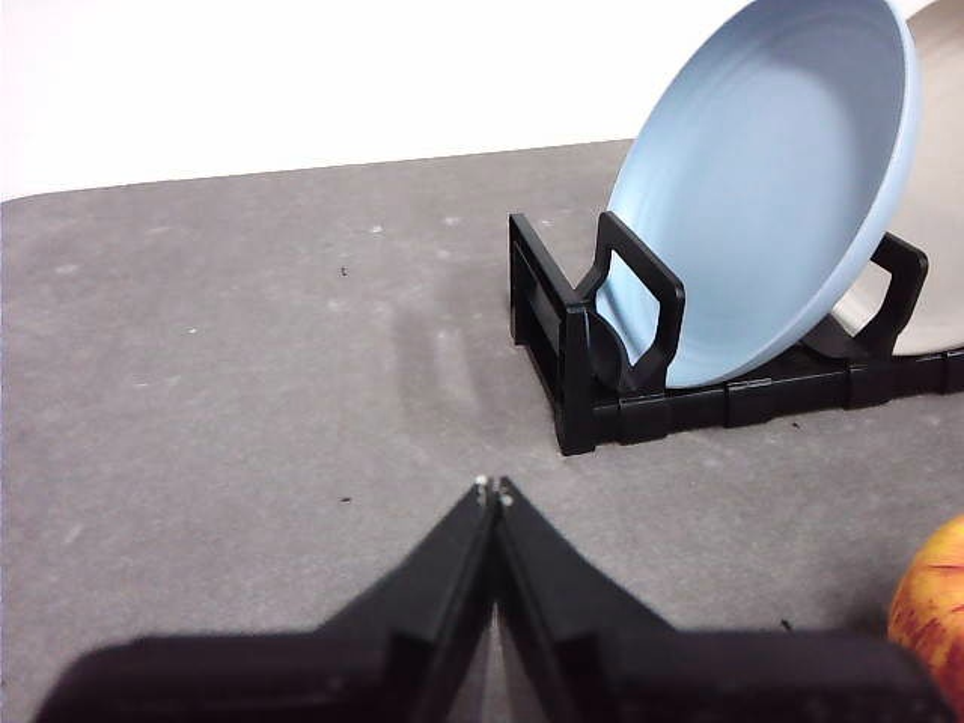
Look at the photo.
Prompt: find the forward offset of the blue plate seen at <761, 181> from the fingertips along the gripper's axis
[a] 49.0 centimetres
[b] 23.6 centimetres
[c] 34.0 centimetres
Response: b

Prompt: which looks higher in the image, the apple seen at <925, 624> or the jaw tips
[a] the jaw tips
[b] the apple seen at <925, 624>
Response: a

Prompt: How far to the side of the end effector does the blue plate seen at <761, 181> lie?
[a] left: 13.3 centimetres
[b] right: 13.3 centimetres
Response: b

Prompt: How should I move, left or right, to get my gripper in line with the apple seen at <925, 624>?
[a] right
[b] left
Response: a

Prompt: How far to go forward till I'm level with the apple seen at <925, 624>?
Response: 2.5 centimetres

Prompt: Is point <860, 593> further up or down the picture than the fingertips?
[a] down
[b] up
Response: a

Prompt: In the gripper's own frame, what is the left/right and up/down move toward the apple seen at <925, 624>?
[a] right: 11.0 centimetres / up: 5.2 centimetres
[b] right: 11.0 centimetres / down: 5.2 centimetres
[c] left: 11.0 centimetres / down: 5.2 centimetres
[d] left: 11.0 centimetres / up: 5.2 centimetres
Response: b

